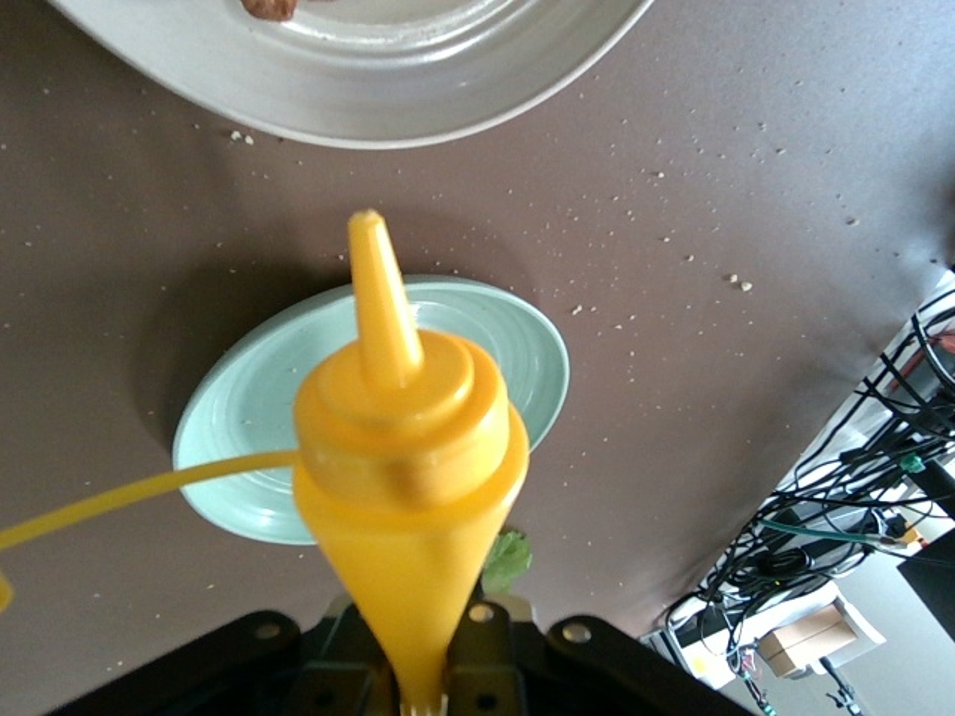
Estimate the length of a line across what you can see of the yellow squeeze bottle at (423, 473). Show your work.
True size ≈ 3.6 cm
Edges: (299, 436), (513, 500)
Apparent size = √((513 - 299)² + (500 - 436)²) = 223 px
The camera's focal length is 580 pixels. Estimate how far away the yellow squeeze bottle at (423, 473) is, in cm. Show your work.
Depth = focal length · true size / apparent size = 580 · 3.6 / 223 = 9.4 cm
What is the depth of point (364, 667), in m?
0.09
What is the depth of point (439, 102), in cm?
18.7
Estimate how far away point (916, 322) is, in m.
0.49
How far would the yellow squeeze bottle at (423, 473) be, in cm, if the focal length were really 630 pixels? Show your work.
Depth = focal length · true size / apparent size = 630 · 3.6 / 223 = 10.2 cm
